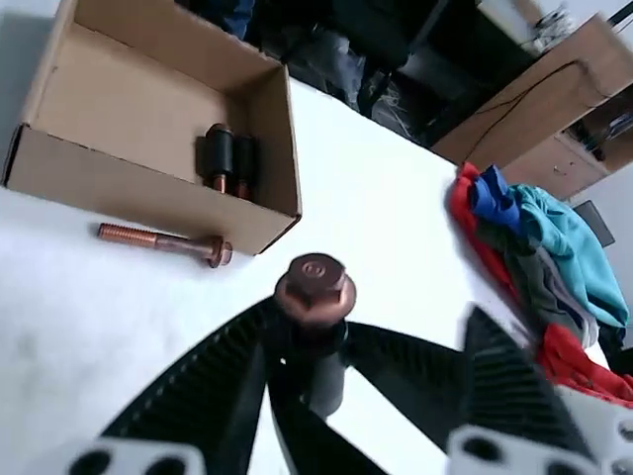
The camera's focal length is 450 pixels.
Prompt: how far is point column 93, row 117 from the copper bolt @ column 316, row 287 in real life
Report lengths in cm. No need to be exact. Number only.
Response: 24

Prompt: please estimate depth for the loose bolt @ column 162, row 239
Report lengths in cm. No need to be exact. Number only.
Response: 26

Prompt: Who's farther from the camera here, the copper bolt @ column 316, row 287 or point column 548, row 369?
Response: point column 548, row 369

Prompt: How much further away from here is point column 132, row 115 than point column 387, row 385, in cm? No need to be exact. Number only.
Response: 19

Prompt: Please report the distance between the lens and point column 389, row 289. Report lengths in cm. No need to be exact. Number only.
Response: 38

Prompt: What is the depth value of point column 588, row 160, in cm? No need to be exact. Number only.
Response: 187

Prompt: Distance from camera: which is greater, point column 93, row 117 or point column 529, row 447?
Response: point column 93, row 117

